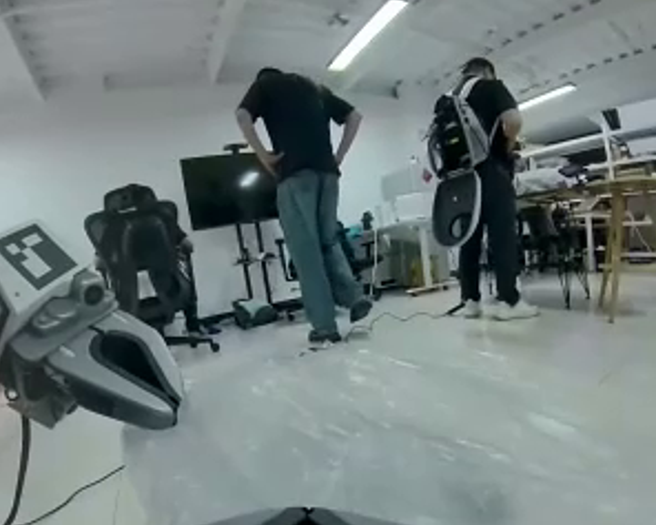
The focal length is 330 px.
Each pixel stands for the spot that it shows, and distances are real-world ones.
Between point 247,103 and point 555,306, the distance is 2.2m.
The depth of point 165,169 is 3.4m.
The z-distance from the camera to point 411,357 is 1.4m.
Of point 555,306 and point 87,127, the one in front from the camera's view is point 555,306.
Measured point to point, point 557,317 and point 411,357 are 1.0m apart.
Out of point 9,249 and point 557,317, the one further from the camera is point 557,317.
